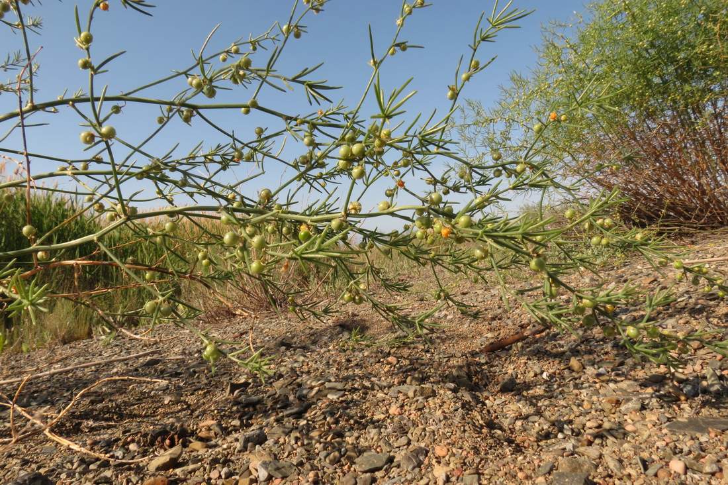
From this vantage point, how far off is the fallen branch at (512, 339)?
The depth is 63.0 centimetres.

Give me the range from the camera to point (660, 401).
46.2 centimetres or so.

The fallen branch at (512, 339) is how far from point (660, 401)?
It comes to 18.9 centimetres.

